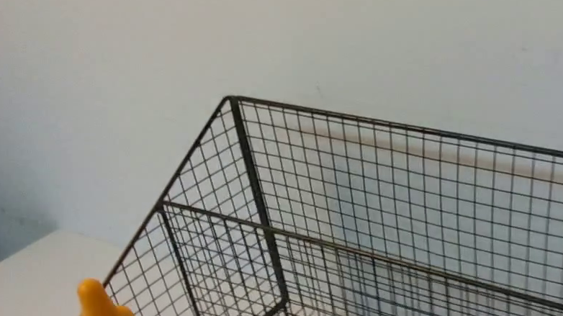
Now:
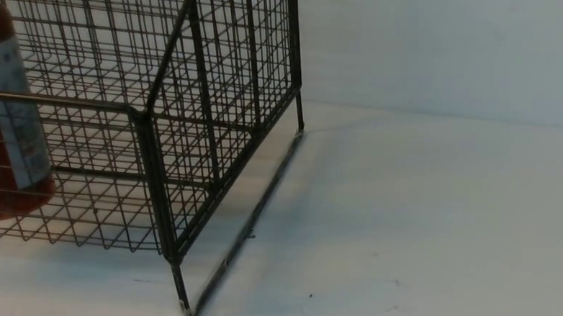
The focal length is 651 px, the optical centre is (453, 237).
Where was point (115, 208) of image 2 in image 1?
out of view
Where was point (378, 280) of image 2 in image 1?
out of view
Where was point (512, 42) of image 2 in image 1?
out of view
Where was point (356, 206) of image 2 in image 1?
out of view
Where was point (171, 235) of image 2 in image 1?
out of view
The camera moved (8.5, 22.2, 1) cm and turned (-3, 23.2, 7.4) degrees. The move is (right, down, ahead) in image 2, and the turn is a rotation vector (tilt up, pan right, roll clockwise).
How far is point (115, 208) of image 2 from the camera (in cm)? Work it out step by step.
In image 1: out of view, so can't triangulate
Depth by eye ~ 42.6 cm
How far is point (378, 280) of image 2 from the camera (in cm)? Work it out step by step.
In image 1: out of view, so can't triangulate
Depth by eye ~ 40.5 cm
